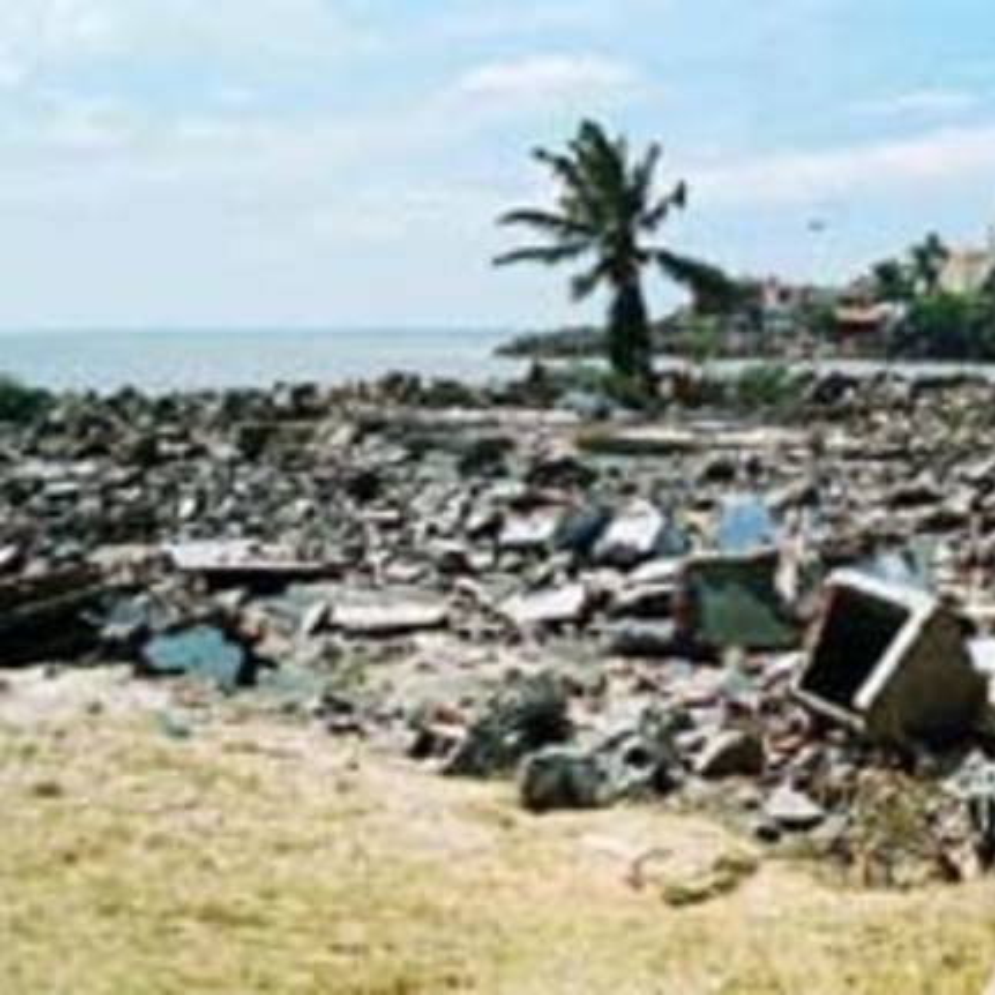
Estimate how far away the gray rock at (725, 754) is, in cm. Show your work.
Edges: (694, 763), (765, 756)
Physical size ≈ 28.8 cm
Size in the image = sqrt((765 - 694)^2 + (763 - 756)^2) = 71 px
Focal length ≈ 2240 px
Distance = focal length * physical size / size in the image = 2240 * 28.8 / 71 = 908.6 cm
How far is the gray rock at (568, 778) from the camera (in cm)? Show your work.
Edges: (518, 779), (608, 780)
Physical size ≈ 34.1 cm
Size in the image = sqrt((608 - 518)^2 + (780 - 779)^2) = 90 px
Distance = focal length * physical size / size in the image = 2240 * 34.1 / 90 = 848.7 cm
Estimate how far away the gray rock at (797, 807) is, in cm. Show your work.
Edges: (761, 810), (825, 810)
Physical size ≈ 23.2 cm
Size in the image = 825 - 761 = 64 px
Distance = focal length * physical size / size in the image = 2240 * 23.2 / 64 = 812.0 cm
